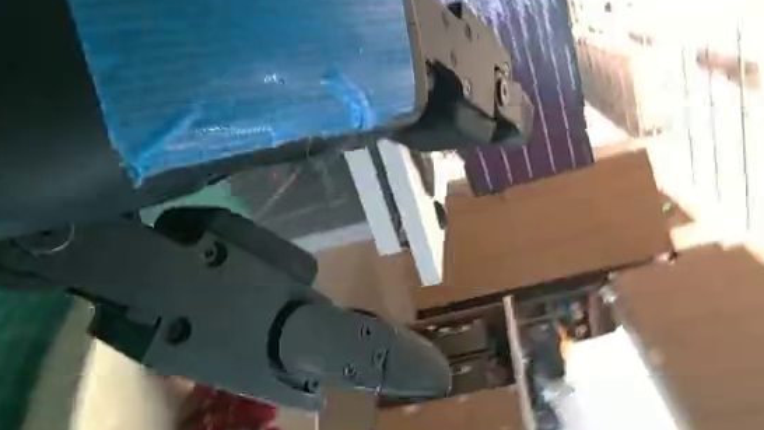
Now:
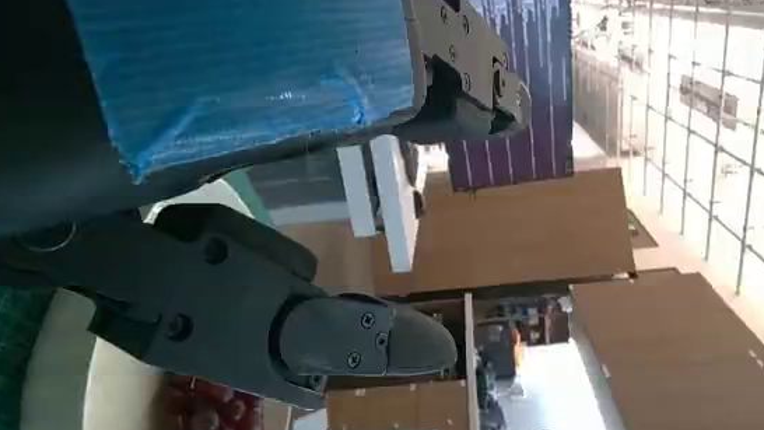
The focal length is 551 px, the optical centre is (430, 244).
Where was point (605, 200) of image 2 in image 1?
[634, 183]
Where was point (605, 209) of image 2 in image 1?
[635, 192]
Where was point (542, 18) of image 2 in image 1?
[538, 10]
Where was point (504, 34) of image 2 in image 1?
[502, 31]
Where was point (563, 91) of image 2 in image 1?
[570, 80]
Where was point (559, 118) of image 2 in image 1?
[570, 108]
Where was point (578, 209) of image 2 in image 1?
[607, 196]
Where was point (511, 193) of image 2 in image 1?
[536, 190]
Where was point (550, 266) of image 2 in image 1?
[587, 258]
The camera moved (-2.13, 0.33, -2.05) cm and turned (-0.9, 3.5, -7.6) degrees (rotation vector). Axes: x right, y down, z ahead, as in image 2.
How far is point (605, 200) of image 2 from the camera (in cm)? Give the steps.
In image 1: (634, 183)
Lens distortion: small
Corrected for the turn = (634, 183) rotated by (0.9, -3.5, 7.6) degrees = (604, 200)
Shift in x = 604 - 605 = -1 px, too small to triangulate
Estimated depth ≈ 465.3 cm
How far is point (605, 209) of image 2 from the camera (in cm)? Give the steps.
In image 1: (635, 192)
Lens distortion: small
Corrected for the turn = (635, 192) rotated by (0.9, -3.5, 7.6) degrees = (603, 209)
Shift in x = 603 - 605 = -2 px, too small to triangulate
Estimated depth ≈ 463.9 cm
